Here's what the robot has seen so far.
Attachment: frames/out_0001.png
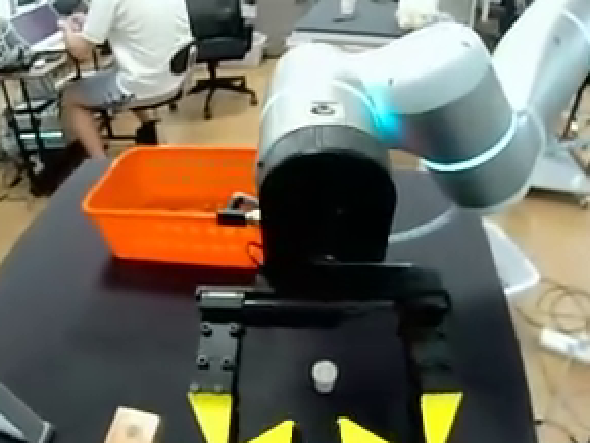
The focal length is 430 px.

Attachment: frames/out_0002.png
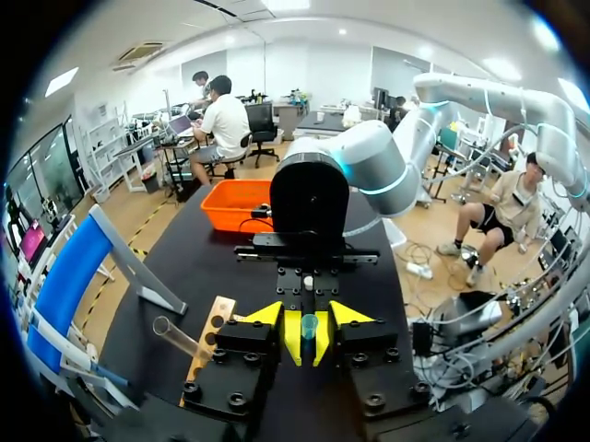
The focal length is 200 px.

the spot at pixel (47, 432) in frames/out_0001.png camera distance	33 centimeters
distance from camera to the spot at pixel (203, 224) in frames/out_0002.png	55 centimeters
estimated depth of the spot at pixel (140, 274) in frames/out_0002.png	25 centimeters
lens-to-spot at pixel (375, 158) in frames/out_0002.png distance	24 centimeters
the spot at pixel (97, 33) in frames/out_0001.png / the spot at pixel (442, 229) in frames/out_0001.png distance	166 centimeters
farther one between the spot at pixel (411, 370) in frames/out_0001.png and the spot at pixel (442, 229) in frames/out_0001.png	The spot at pixel (442, 229) in frames/out_0001.png
